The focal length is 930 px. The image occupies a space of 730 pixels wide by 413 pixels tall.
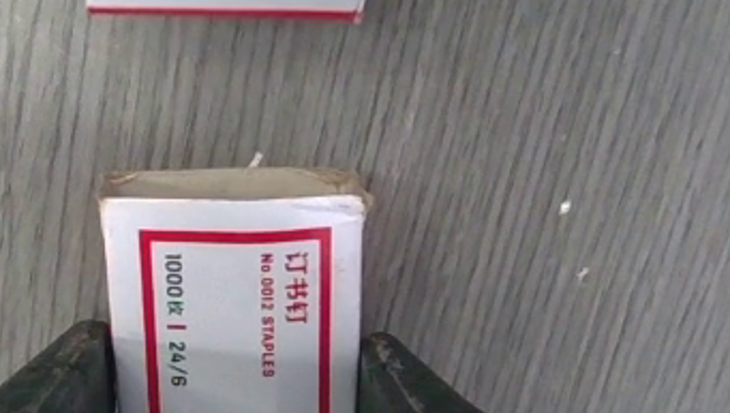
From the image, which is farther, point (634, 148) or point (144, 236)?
point (634, 148)

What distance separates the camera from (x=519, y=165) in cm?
14.6

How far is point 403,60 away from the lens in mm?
139

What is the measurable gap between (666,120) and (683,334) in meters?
0.036

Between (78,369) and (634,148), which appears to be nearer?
(78,369)

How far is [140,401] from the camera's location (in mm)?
130

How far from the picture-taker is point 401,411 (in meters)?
0.107

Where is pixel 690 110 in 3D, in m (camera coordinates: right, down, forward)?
(0.048, -0.014, 0.147)

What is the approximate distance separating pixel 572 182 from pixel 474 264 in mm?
19

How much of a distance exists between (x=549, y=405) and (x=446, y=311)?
25 millimetres

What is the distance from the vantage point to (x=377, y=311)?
5.89 inches

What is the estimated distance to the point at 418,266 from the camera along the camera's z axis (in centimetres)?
14.8

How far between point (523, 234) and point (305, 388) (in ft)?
0.141

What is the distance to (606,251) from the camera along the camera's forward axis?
0.497 ft

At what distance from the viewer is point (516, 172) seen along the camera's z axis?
146 mm

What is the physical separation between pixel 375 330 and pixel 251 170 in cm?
3.4

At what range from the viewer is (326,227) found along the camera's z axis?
0.415 feet

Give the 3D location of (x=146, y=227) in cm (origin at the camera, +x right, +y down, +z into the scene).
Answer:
(-3.0, 0.3, 12.4)

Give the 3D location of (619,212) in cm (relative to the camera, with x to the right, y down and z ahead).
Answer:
(3.9, 0.1, 15.0)

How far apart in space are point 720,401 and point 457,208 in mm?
58
